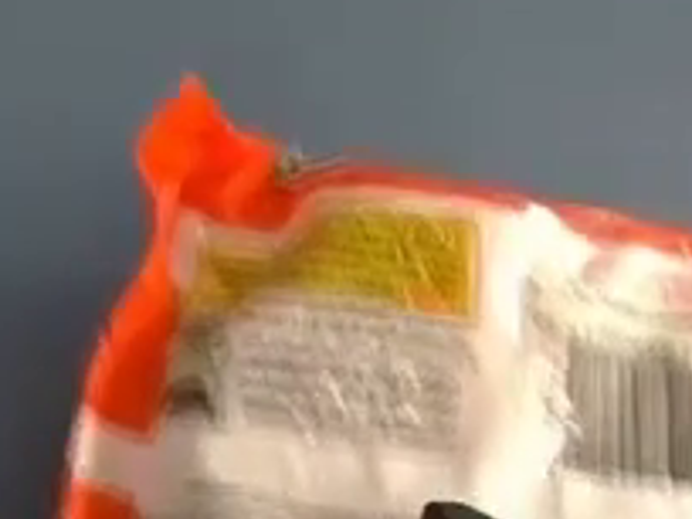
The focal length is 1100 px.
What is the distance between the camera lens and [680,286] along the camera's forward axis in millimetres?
156

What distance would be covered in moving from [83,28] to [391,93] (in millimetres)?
53

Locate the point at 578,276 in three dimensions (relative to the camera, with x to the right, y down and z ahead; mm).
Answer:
(29, 3, 152)

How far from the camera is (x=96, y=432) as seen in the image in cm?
12.9

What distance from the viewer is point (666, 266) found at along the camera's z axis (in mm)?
157

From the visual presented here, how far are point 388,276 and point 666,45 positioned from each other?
0.342 feet

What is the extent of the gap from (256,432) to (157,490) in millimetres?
13

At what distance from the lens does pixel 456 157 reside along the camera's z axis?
19.4 centimetres

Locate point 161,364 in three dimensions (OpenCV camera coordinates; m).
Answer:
(-0.023, 0.013, 0.134)

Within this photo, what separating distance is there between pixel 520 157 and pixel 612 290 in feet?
0.167

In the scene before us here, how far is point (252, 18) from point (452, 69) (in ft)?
0.119

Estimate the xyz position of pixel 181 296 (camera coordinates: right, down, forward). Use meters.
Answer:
(-0.021, 0.005, 0.138)

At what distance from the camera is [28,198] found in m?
0.160

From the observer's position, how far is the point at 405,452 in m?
0.134

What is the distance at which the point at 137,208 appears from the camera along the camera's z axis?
166 mm

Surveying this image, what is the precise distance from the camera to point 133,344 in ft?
0.441

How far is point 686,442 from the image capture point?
14.7 centimetres
